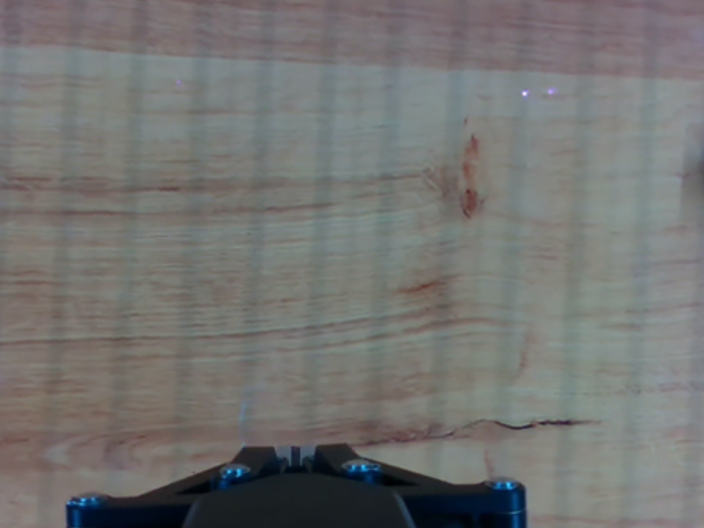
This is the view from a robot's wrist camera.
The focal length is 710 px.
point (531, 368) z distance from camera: 453 mm
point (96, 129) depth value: 438 mm
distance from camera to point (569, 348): 454 mm
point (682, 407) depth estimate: 458 mm
